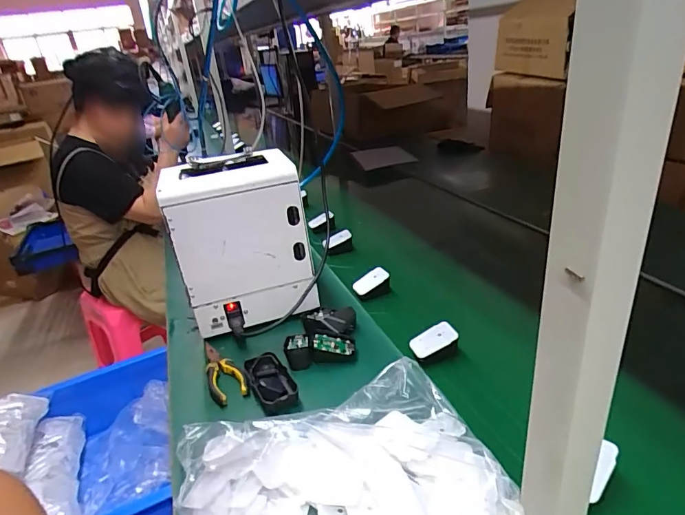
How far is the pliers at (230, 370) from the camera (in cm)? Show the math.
Opposite edges: (206, 342), (249, 395)
Actual span across the view ≈ 10.5 cm
Span in the image = sqrt((249 - 206)^2 + (395 - 342)^2) = 68 px
Focal length ≈ 440 px
Depth = focal length * actual span / span in the image = 440 * 10.5 / 68 = 67.9 cm
